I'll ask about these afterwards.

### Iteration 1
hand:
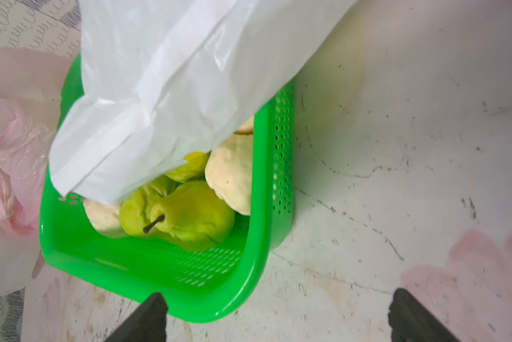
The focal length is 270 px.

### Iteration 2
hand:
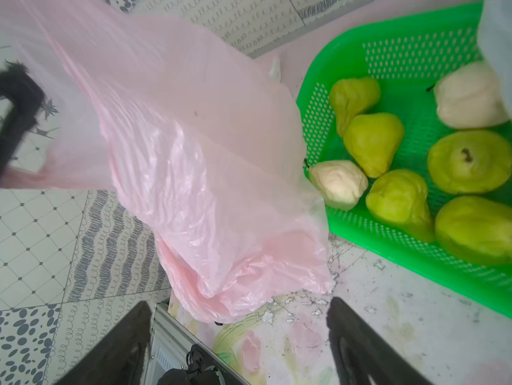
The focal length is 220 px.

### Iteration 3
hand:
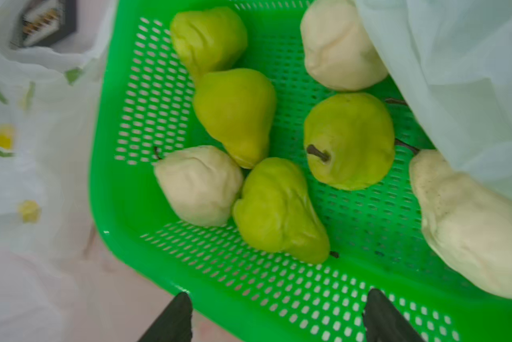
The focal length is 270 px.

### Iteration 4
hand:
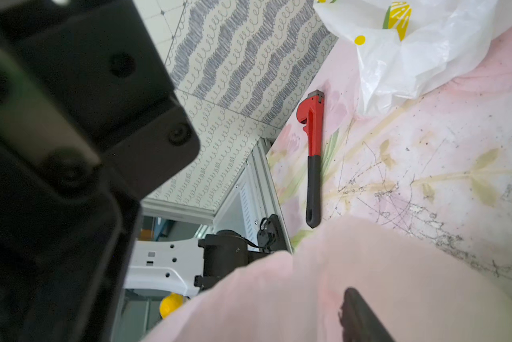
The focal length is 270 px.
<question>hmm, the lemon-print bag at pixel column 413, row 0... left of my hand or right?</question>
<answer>Right</answer>
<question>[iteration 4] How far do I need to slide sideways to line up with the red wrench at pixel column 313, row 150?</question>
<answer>Right by 62 millimeters</answer>
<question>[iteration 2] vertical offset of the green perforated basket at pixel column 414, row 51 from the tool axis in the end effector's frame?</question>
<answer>Up by 112 millimeters</answer>
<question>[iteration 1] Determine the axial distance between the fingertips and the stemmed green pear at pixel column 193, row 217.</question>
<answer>129 millimeters</answer>
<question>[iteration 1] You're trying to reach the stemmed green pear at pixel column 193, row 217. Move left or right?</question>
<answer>Left</answer>
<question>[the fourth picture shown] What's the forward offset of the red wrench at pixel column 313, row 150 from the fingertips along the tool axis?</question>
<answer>343 millimeters</answer>
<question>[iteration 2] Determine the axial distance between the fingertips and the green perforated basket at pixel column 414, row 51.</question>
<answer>266 millimeters</answer>
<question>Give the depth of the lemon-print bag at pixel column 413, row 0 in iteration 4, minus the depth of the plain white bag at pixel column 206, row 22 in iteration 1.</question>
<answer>193 millimeters</answer>
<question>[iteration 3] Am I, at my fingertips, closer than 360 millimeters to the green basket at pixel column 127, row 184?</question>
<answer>Yes</answer>
